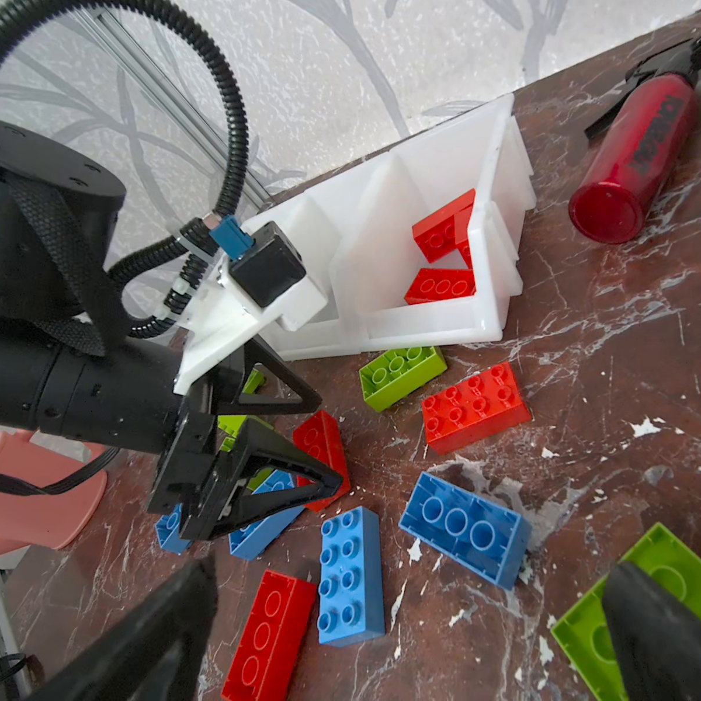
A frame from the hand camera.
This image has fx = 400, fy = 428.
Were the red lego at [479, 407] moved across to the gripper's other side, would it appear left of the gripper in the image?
yes

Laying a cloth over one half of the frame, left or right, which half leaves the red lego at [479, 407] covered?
right

